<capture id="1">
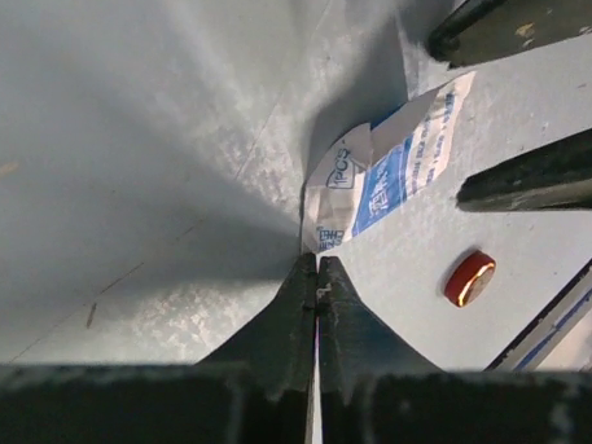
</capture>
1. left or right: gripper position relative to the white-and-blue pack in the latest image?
left
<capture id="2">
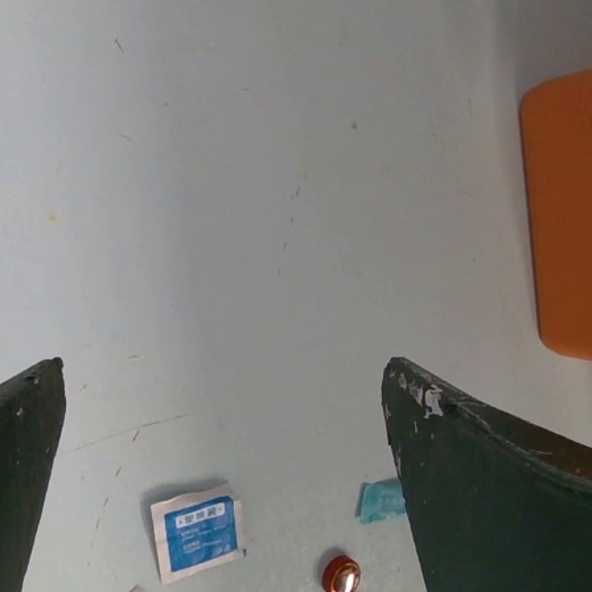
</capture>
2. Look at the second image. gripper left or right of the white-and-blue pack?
right
